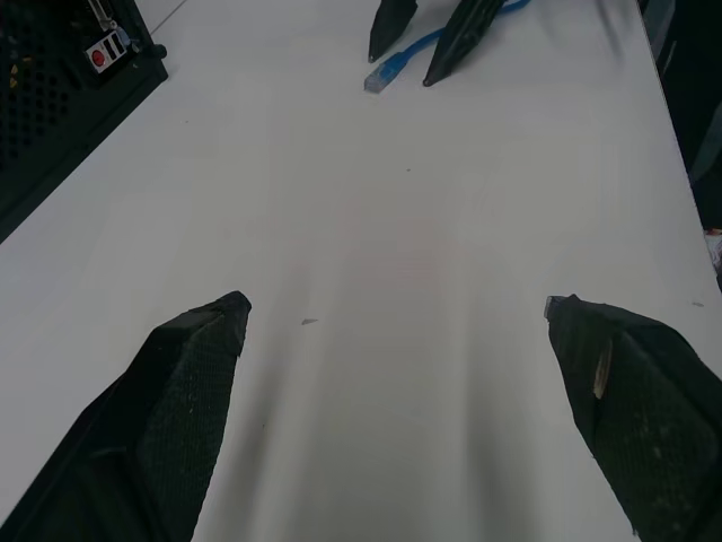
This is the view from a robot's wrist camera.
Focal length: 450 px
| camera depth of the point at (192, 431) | 7.2cm. |
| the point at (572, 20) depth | 30.8cm. |
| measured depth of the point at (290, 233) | 21.7cm. |
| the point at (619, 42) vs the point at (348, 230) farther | The point at (619, 42). |
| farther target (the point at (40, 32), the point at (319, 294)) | The point at (40, 32). |
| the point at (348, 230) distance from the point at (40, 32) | 20.3cm. |
